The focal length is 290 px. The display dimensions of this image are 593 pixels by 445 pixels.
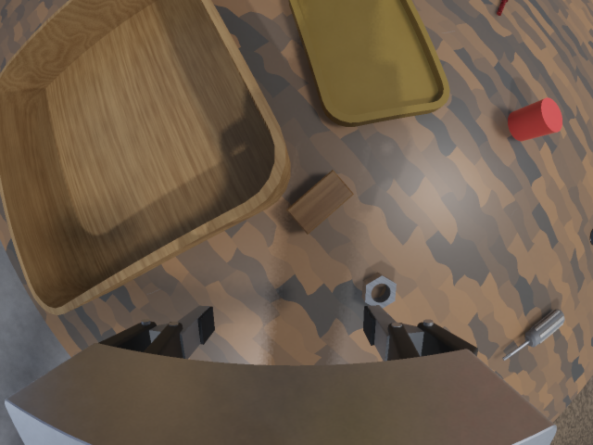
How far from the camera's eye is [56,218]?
0.738 ft

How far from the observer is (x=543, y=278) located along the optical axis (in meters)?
0.23

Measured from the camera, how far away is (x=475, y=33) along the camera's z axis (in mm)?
216

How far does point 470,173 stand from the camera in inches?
8.91

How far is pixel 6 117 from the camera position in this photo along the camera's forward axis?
175 millimetres

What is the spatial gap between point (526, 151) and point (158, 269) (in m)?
0.38

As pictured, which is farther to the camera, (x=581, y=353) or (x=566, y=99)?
(x=581, y=353)

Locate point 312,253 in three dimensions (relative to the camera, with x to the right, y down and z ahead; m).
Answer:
(0.013, 0.025, 0.233)

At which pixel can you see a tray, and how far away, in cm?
[370,59], 21.9 cm

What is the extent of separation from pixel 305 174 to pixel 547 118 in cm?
22.6

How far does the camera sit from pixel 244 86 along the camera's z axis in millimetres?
222

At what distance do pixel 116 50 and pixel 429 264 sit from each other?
37.5cm

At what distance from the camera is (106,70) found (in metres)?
0.22

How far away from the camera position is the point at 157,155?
227mm

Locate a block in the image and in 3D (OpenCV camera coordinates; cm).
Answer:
[320, 202], at (1.7, -1.4, 20.5)

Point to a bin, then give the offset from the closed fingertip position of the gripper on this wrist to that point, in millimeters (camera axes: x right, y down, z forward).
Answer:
(129, 144), offset (-150, -126, 76)

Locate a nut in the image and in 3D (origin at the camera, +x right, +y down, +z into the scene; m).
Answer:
[384,298], at (0.074, 0.063, 0.227)

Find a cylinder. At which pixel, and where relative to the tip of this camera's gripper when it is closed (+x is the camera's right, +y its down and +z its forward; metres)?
[536, 120], offset (0.218, -0.145, 0.029)

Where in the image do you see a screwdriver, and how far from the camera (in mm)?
(541, 330), 217 mm

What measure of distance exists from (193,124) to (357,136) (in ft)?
0.46

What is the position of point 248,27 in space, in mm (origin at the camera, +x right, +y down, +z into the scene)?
(-44, -181, 221)
